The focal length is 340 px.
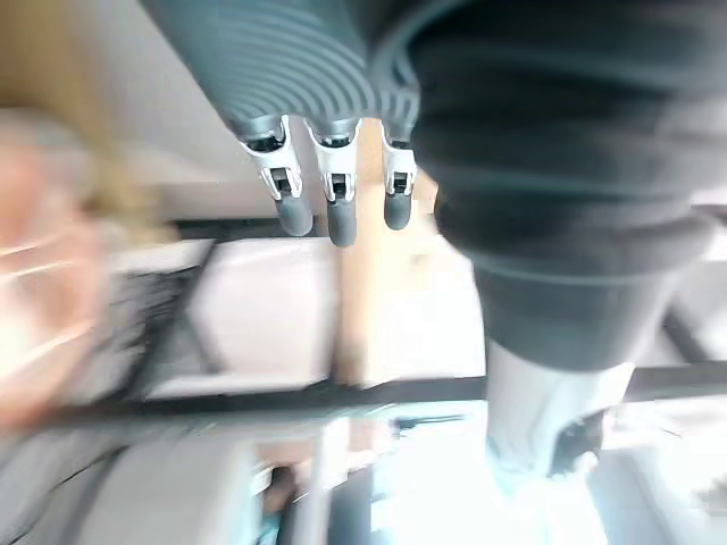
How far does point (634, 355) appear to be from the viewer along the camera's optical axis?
0.075 metres

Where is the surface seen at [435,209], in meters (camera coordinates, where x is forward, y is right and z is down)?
(0.074, 0.014, -0.016)

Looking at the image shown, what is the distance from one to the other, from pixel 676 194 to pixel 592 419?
0.209ft

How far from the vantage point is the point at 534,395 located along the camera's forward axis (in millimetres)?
90

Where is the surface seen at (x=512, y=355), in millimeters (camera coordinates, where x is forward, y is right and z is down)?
(83, 34, 18)

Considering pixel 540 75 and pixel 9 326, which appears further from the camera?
pixel 9 326

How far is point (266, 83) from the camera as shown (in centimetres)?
7.2

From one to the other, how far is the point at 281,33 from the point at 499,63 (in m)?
0.037

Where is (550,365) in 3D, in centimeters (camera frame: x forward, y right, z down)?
(7.8, 4.0, 1.9)

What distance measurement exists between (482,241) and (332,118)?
0.046 metres

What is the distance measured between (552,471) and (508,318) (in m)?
0.081

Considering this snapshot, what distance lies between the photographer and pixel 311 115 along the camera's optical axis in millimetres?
80

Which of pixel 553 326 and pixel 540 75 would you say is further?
pixel 553 326

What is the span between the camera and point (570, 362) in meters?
0.072

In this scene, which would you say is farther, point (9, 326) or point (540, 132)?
point (9, 326)

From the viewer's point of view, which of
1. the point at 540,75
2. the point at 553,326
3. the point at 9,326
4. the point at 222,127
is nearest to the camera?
the point at 540,75

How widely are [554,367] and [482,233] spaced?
3.8 cm

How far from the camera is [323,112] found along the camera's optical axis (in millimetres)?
78

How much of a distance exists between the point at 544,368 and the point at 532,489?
0.091 m

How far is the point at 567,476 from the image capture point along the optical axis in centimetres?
12.2

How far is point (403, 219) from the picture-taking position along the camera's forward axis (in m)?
0.157

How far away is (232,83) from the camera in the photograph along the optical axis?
0.238ft

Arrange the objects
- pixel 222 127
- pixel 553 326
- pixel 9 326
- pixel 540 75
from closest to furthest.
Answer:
pixel 540 75 → pixel 553 326 → pixel 9 326 → pixel 222 127
